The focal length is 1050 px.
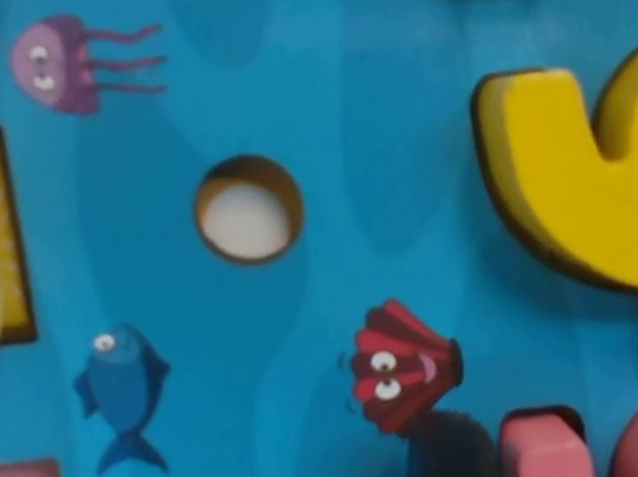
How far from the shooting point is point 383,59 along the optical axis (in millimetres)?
116

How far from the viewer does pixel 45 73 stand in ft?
0.376

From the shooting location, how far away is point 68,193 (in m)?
0.116

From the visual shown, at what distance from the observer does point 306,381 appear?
121 mm

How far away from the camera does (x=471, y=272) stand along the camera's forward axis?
0.120m

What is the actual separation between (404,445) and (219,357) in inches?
0.95

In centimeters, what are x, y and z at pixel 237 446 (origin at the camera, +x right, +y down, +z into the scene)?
(-1.0, 2.4, 12.2)

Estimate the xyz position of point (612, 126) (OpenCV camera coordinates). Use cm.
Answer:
(3.1, -1.2, 11.3)

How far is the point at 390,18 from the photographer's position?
0.378ft

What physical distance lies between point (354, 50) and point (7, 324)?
0.163ft

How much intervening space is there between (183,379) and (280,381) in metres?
0.011

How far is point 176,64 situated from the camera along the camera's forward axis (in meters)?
0.115

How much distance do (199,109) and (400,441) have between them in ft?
0.148

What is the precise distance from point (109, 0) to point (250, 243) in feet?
0.101

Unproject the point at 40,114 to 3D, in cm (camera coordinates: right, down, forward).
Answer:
(-3.1, -1.4, 11.5)

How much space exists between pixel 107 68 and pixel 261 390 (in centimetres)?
4.0

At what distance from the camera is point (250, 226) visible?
0.395 ft

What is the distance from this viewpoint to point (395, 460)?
123 mm
